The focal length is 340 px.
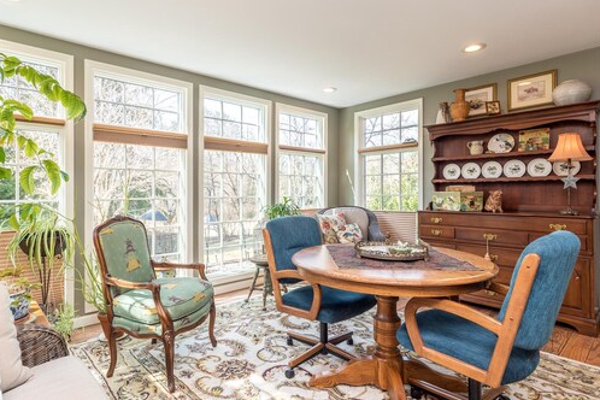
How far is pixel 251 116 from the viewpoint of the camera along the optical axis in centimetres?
444

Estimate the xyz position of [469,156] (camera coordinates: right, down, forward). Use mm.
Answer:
(1924, -510, 4105)

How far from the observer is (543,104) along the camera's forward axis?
12.2ft

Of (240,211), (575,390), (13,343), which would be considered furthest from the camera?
(240,211)

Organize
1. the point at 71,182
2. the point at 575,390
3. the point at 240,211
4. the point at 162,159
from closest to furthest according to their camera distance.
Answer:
the point at 575,390 < the point at 71,182 < the point at 162,159 < the point at 240,211

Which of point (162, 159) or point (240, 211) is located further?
point (240, 211)

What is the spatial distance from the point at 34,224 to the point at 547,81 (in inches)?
192

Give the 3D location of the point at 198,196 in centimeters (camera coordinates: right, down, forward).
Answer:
(-116, -4, 380)

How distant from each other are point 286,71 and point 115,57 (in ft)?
5.69

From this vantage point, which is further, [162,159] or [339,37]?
[162,159]

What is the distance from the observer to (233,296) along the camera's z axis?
394 cm

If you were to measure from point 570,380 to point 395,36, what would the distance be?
2.77 metres

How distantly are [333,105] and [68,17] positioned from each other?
3.67 metres

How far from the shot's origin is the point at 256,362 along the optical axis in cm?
243

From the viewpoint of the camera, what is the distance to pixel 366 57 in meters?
3.42

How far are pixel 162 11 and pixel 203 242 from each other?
238 cm

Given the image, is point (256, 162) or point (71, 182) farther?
point (256, 162)

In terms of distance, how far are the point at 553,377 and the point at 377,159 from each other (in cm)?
332

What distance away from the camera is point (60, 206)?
289 centimetres

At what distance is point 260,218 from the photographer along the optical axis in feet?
14.8

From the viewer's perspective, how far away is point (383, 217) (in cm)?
492

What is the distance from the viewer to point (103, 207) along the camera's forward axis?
3.16 metres

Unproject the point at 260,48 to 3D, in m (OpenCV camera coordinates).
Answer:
(-0.37, -1.40, 3.13)
